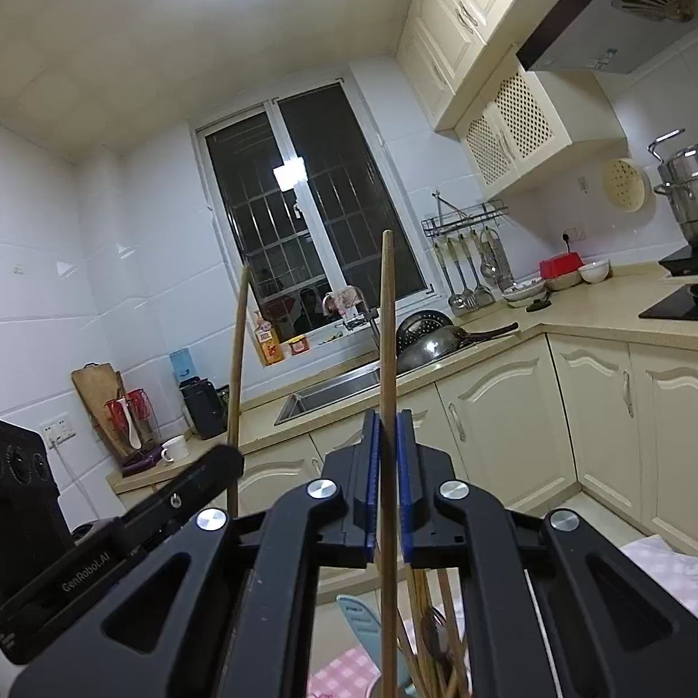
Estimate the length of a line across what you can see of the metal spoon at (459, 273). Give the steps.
Physical span ≈ 35.1 cm
Edge pixels: (446, 241), (473, 308)
Apparent span = sqrt((473 - 446)^2 + (308 - 241)^2) = 72 px
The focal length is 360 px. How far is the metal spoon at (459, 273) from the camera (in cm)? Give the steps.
Distance from the camera = focal length * physical span / apparent span = 360 * 35.1 / 72 = 175.5 cm
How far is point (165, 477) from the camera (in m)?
1.004
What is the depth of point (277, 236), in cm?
167.5
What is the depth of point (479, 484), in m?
1.169
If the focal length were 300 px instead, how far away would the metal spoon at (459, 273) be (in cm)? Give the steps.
Distance from the camera = focal length * physical span / apparent span = 300 * 35.1 / 72 = 146.2 cm
